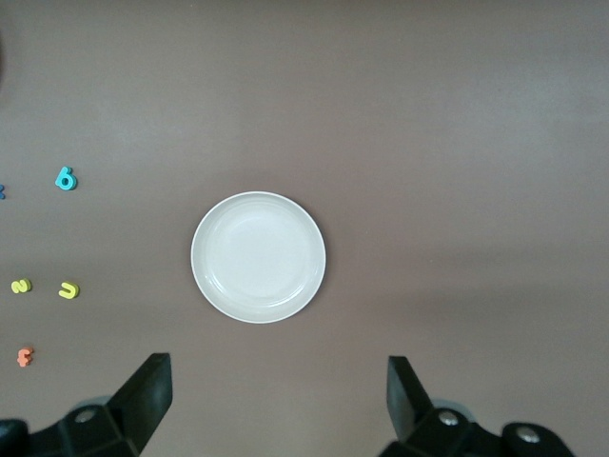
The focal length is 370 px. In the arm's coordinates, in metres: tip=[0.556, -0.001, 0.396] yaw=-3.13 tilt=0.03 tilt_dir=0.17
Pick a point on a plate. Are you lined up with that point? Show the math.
Plate: pixel (259, 251)
Going straight down, the gripper lands at: (304, 238)
Gap right in the image ≈ -0.069 m
Gap up in the image ≈ -0.020 m
Image right, in the arm's axes = (cos(yaw), sin(yaw)) = (cos(-3.13), sin(-3.13)) = (-1.000, -0.012)
Image up, in the arm's axes = (-sin(yaw), cos(yaw)) = (0.012, -1.000)
Move = gap right · image right + gap up · image up = -0.069 · (-1.000, -0.012) + (-0.020) · (0.012, -1.000) = (0.069, 0.021) m
Target = tip + move = (0.556, -0.001) + (0.069, 0.021) = (0.625, 0.020) m
Distance to move = √(0.069² + 0.021²) = 0.072 m
Lined up (within 0.02 m)? 0.072 ≥ 0.02, so no
